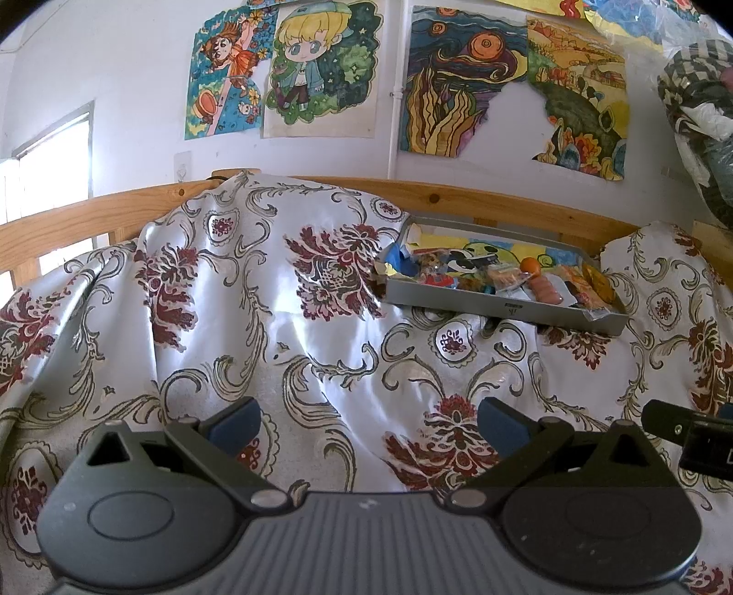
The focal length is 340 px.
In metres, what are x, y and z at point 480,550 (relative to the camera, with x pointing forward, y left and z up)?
(0.044, -0.018, -0.038)

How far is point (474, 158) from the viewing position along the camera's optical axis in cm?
63.3

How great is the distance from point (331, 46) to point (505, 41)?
1.265 ft

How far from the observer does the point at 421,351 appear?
0.379 metres

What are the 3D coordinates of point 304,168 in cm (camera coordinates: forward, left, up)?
(69.9, 14.6, 33.3)

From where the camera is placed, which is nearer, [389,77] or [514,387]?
[514,387]

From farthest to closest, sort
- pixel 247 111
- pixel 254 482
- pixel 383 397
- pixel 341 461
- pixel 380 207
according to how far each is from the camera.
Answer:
1. pixel 247 111
2. pixel 380 207
3. pixel 383 397
4. pixel 341 461
5. pixel 254 482

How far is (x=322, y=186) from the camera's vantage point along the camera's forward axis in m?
0.530

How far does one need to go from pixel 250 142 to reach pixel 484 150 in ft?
1.742

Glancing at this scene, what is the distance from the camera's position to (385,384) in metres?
0.352

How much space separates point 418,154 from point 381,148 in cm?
8.0

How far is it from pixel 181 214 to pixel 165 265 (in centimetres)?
10.7

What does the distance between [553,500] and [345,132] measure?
0.746 metres

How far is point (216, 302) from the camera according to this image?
14.17 inches

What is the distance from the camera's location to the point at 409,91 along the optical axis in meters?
0.595

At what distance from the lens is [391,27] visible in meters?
0.536

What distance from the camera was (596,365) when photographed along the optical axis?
1.182ft

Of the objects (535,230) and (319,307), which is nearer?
(319,307)

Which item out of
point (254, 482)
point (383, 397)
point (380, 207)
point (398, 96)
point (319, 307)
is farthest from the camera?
point (398, 96)

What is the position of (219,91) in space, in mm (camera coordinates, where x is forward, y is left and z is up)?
(646, 373, 562)

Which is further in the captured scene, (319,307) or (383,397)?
(319,307)

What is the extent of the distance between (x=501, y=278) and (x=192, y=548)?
1.468 ft

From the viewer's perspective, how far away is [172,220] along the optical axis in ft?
1.294
